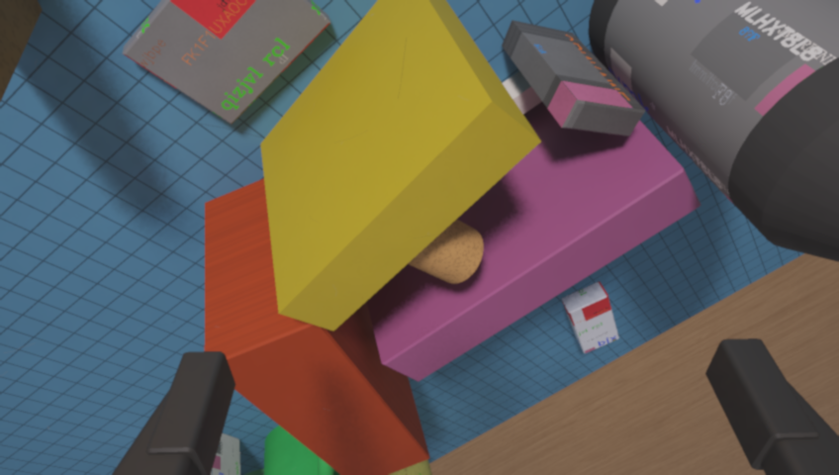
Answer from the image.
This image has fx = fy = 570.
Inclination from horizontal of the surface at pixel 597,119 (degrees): 0
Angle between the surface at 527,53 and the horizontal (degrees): 90
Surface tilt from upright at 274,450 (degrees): 4
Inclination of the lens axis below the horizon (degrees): 42
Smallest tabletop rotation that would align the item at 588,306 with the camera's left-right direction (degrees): 68
